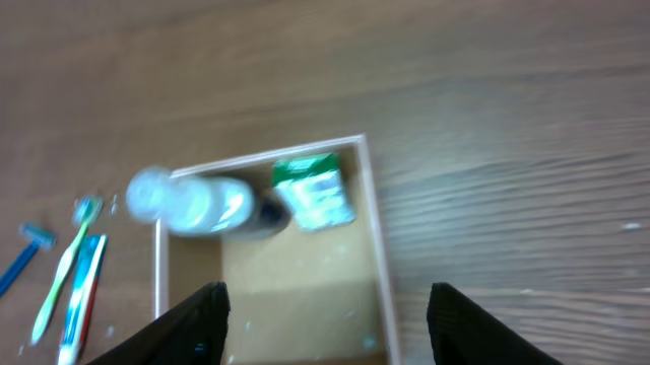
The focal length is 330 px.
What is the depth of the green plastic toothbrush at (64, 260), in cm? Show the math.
True size ≈ 17.8 cm
Edges: (32, 330), (94, 196)
Size in pixels = √((94 − 32)² + (330 − 196)²) = 148 px
Depth = focal length × true size ÷ size in pixels = 330 × 17.8 ÷ 148 = 39.7 cm
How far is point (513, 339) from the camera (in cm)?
6.1
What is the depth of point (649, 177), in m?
0.291
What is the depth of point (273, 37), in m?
0.425
